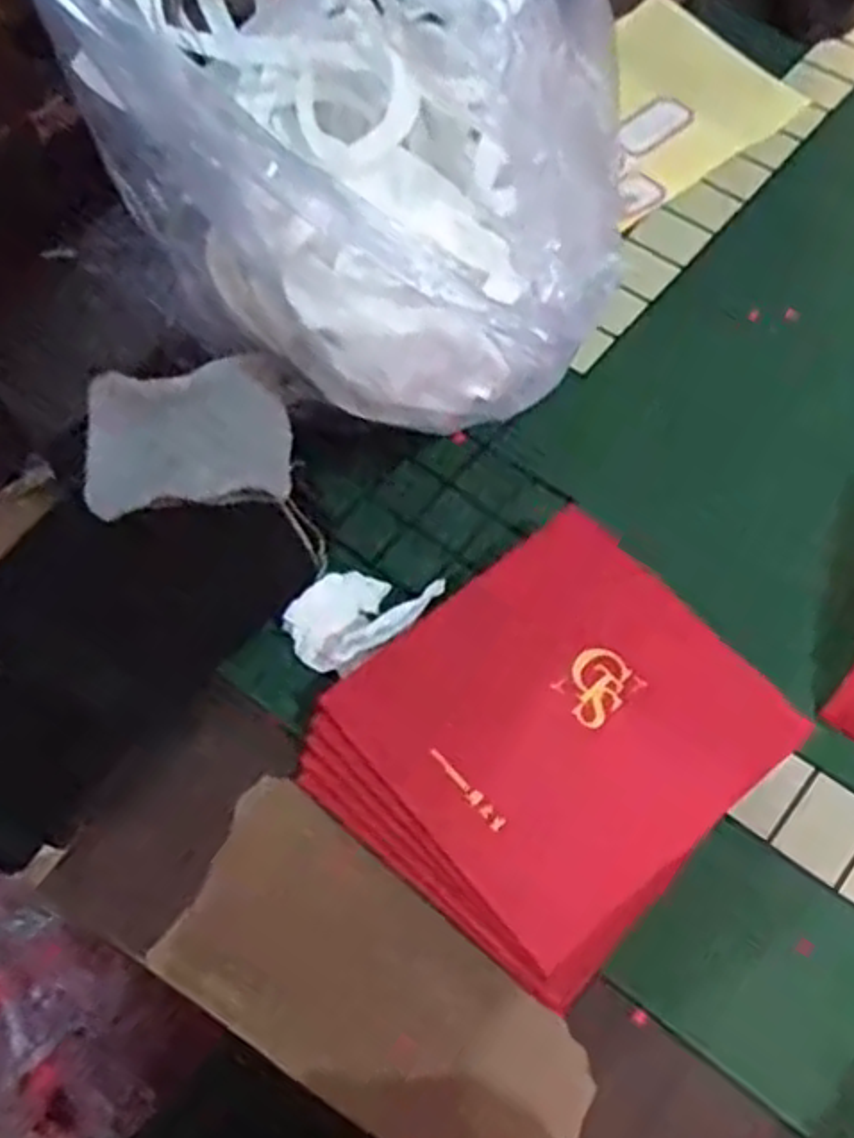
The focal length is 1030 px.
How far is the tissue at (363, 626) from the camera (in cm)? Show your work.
Opposite edges: (313, 671), (442, 579)
True size ≈ 7.0 cm
Size in pixels = √((442 − 313)² + (671 − 579)²) = 158 px
Distance = focal length × true size / size in pixels = 1030 × 7.0 / 158 = 45.6 cm
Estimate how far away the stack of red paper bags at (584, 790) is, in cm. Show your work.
Opposite edges: (674, 592), (409, 886)
True size ≈ 16.0 cm
Size in pixels = √((674 − 409)² + (886 − 592)²) = 396 px
Distance = focal length × true size / size in pixels = 1030 × 16.0 / 396 = 41.6 cm
